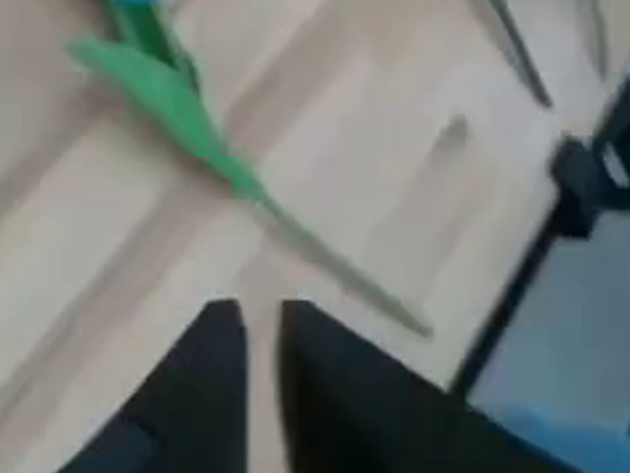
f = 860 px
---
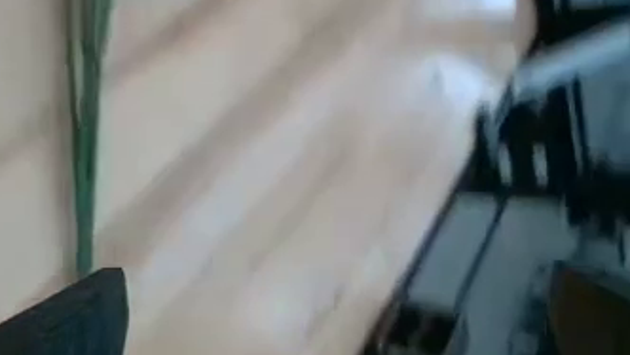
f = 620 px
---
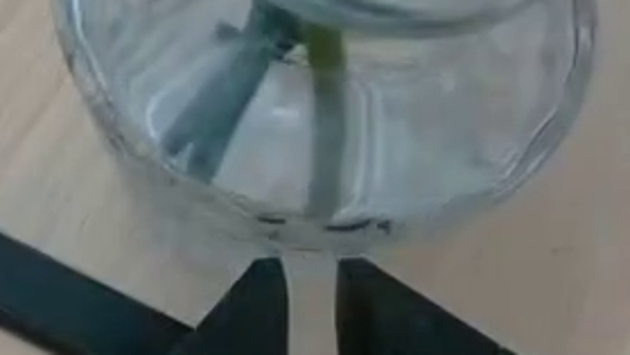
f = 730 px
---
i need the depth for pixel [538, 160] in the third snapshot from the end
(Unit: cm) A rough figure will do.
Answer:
48 centimeters
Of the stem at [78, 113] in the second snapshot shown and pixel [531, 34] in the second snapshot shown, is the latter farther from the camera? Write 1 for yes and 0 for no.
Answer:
1
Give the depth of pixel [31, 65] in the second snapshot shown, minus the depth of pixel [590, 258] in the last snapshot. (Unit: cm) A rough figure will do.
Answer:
-14 centimeters
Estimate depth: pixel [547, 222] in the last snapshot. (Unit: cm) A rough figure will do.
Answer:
34 centimeters
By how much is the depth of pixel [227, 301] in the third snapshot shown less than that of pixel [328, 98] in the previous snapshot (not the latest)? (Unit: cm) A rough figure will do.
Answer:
25 centimeters
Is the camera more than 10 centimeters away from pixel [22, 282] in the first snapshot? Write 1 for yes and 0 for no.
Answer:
1
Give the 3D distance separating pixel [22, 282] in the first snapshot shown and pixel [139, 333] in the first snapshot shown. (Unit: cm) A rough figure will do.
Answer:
5 centimeters
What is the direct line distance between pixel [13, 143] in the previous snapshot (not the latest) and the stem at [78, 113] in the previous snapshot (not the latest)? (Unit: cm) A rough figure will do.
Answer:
3 centimeters
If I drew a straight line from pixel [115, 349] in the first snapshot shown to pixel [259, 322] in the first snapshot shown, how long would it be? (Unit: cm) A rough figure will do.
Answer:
7 centimeters
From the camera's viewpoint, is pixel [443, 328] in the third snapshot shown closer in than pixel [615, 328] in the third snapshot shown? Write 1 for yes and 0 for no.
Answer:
1
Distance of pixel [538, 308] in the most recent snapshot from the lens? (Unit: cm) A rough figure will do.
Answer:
33 centimeters
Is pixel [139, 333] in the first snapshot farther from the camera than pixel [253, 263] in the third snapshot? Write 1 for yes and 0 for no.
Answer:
1
